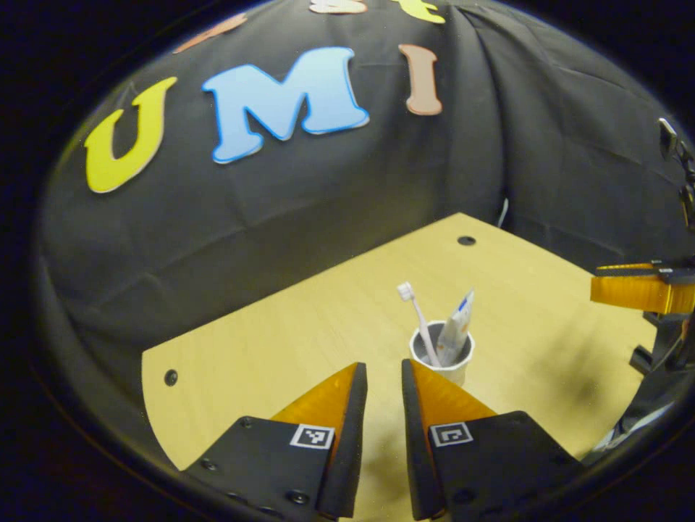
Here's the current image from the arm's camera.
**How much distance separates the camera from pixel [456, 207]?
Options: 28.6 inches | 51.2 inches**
28.6 inches

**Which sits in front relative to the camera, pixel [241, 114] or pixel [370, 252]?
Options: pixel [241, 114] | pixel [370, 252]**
pixel [241, 114]

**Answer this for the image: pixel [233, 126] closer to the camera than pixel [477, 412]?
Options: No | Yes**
No

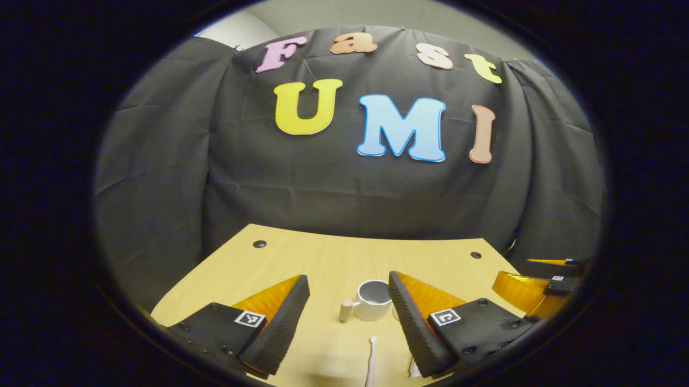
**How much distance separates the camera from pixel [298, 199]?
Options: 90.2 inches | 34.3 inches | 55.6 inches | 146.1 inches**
34.3 inches

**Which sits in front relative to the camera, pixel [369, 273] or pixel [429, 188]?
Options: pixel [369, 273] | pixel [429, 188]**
pixel [369, 273]

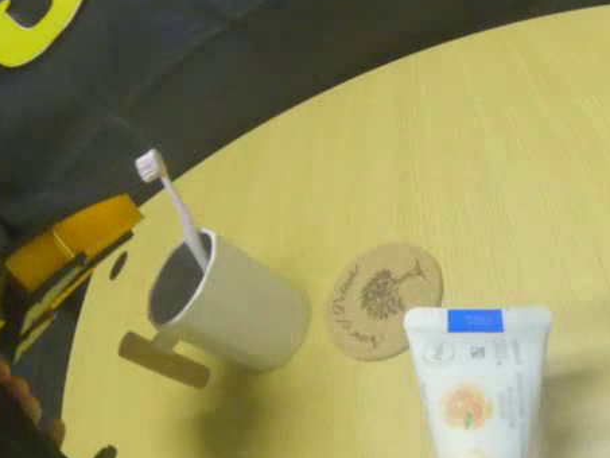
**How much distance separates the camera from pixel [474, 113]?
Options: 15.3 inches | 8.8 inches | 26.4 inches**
15.3 inches

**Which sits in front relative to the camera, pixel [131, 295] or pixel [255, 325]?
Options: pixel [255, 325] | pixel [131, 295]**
pixel [255, 325]

